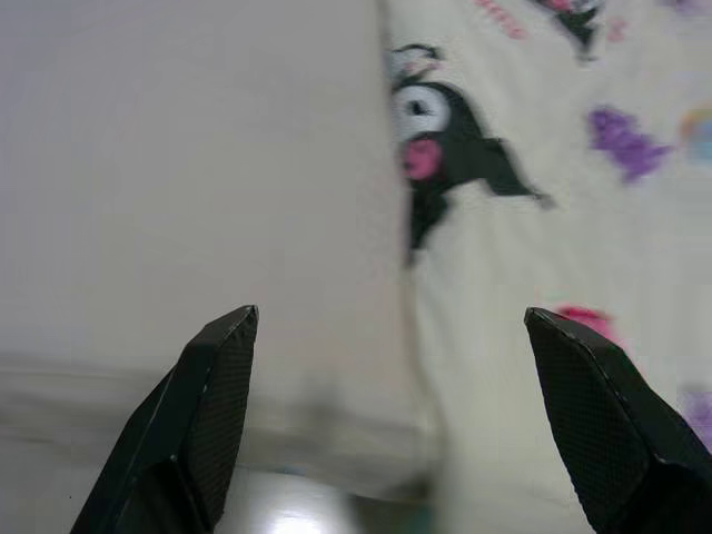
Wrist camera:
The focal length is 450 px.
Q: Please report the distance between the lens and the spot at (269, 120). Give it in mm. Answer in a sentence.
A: The spot at (269, 120) is at a depth of 433mm.
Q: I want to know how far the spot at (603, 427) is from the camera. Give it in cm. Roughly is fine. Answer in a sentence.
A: The camera sees the spot at (603, 427) at a depth of 8cm.
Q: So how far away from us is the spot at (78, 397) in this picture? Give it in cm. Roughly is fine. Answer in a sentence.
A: In camera coordinates, the spot at (78, 397) has a depth of 32cm.
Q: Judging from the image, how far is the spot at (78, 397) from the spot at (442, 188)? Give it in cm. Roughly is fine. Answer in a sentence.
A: The distance separating the spot at (78, 397) and the spot at (442, 188) is roughly 34cm.
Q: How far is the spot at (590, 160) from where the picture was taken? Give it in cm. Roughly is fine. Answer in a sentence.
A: The spot at (590, 160) has a depth from the camera of 49cm.
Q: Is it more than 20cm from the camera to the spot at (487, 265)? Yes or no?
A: Yes
